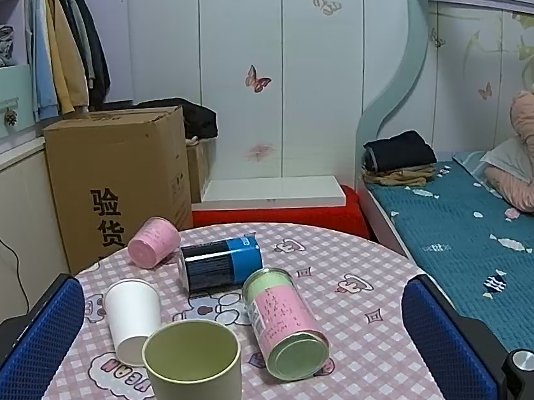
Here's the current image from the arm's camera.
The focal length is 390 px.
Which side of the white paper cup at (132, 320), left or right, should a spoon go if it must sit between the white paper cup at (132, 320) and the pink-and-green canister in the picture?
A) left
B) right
B)

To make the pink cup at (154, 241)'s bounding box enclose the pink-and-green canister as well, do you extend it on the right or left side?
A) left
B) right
B)

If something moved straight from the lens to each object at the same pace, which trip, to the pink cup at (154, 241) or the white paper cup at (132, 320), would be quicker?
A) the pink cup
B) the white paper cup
B)

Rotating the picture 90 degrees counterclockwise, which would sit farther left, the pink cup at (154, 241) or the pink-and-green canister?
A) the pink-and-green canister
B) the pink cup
B)

